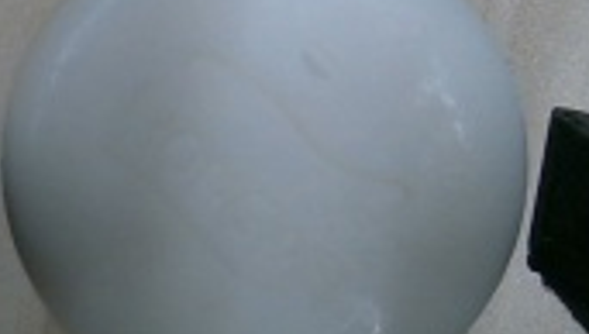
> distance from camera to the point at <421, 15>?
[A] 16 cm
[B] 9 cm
B
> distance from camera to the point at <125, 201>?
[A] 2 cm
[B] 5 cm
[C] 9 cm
C
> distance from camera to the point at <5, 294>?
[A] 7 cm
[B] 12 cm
B
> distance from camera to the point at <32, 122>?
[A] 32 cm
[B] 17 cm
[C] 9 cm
C
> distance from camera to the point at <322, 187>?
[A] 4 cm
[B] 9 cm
B
